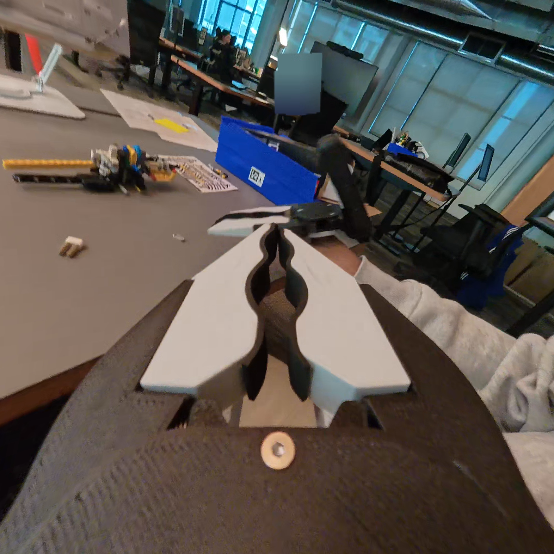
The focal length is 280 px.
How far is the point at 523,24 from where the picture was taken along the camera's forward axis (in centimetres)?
350.7

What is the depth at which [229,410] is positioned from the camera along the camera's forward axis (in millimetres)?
74

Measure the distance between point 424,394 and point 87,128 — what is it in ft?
2.238

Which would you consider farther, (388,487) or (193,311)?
(193,311)

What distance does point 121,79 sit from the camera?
3.567m

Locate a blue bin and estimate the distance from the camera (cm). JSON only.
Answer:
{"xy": [259, 167], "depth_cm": 60.6}

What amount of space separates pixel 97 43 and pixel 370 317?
68.0 centimetres

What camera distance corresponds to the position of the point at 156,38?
11.180ft

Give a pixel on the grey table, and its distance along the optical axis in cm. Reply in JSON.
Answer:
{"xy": [10, 303], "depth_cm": 22.7}

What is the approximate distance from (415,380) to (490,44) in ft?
23.471

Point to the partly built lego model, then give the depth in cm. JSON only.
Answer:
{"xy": [105, 167], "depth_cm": 39.1}

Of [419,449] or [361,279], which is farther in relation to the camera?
[361,279]

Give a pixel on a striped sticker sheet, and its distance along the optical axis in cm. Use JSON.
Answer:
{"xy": [201, 173], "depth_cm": 58.0}

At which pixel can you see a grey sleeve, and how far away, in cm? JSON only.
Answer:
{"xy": [476, 339], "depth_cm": 35.1}

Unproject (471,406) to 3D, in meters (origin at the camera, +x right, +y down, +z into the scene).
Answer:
(0.042, 0.028, 0.062)

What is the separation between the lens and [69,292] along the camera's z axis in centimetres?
25.4

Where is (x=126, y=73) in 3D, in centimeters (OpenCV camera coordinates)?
(-196.4, -267.7, 357.7)

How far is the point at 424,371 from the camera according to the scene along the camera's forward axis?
2.72 inches

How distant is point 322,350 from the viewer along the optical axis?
0.074 meters

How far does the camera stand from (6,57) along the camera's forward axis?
1523 mm

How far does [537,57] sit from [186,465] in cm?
715.7
